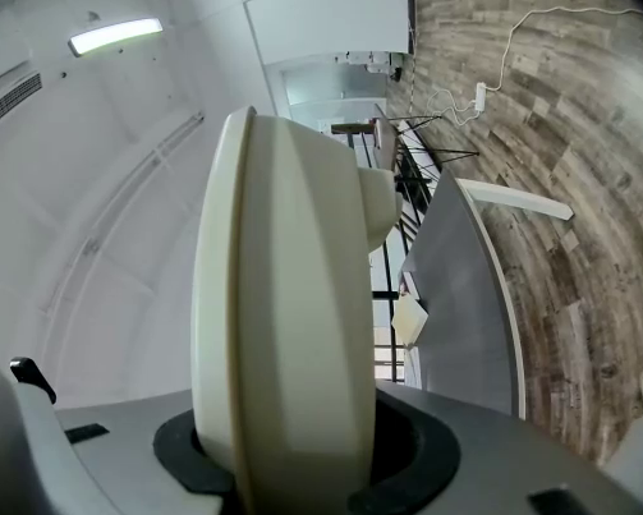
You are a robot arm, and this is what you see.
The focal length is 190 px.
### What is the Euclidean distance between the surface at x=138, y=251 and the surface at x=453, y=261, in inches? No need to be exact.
122

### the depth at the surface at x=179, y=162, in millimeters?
2564

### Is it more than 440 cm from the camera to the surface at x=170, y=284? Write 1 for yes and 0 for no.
0

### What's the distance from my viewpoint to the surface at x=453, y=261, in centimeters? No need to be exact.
58

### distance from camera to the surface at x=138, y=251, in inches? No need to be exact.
75

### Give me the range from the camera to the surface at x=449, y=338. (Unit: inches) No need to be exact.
22

